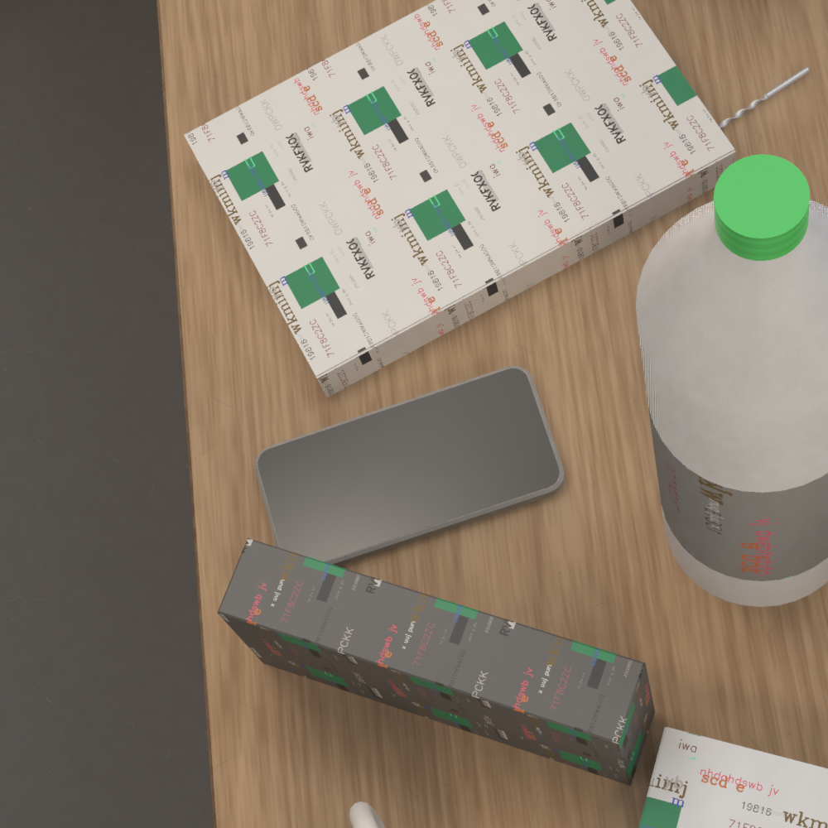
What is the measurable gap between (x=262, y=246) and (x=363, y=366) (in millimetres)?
81

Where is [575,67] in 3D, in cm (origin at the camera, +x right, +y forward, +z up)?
(8.1, 97.4, 17.4)

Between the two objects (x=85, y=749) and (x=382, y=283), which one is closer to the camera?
(x=382, y=283)

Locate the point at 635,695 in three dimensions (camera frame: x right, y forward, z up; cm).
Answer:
(9.0, 79.1, -11.5)

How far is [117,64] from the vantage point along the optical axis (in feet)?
6.44

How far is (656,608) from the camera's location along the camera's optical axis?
88.9 cm

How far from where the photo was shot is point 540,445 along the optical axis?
919 mm

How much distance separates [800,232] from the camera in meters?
0.62

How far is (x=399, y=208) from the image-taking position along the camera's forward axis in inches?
37.81

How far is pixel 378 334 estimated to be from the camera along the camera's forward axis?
3.072 feet

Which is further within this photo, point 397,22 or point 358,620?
point 397,22

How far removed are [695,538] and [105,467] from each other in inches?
41.44

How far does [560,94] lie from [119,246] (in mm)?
981

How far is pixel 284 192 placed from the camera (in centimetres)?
97.4

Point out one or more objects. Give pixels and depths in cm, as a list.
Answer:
- phone (411, 469): 92.6 cm

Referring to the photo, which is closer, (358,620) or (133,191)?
(358,620)

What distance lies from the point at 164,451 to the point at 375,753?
0.94 metres

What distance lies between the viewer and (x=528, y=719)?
0.80 m
